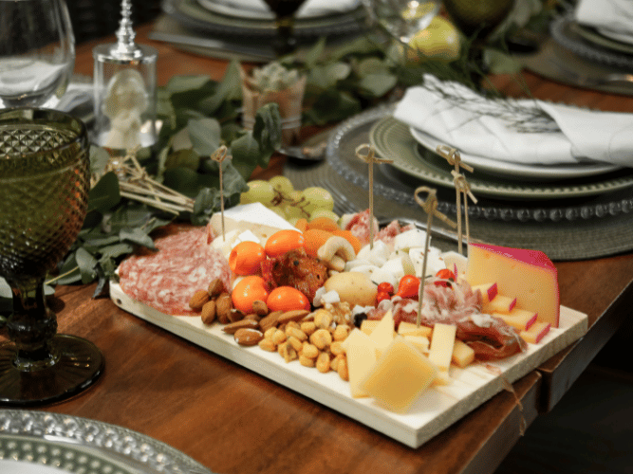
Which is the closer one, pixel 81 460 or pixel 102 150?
pixel 81 460

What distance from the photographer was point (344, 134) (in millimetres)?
1160

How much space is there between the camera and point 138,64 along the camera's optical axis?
104 centimetres

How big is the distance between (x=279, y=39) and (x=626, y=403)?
1063mm

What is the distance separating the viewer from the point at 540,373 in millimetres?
658

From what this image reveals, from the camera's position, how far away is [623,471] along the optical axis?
129 centimetres

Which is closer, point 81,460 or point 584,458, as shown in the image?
point 81,460

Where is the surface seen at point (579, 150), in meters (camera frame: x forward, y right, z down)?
(0.91, 0.35, -0.11)

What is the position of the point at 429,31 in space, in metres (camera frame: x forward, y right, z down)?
(1.49, 0.25, -0.45)

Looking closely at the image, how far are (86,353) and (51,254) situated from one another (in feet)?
0.38

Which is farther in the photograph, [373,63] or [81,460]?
[373,63]

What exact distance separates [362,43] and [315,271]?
92 centimetres

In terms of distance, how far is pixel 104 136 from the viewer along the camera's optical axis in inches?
40.8

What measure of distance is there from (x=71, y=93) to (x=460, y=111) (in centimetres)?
63

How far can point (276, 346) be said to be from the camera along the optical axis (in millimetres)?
654

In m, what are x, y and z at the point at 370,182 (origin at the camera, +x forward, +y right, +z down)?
(0.77, 0.06, -0.06)

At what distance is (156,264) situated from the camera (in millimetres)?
784

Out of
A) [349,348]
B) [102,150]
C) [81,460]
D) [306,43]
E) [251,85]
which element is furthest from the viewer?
[306,43]

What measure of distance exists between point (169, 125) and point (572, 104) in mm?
720

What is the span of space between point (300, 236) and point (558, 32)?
1124 millimetres

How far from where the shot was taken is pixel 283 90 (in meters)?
1.15

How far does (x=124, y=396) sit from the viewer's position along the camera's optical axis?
2.05 feet

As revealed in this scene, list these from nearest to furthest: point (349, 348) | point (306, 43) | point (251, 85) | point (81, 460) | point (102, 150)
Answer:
point (81, 460)
point (349, 348)
point (102, 150)
point (251, 85)
point (306, 43)
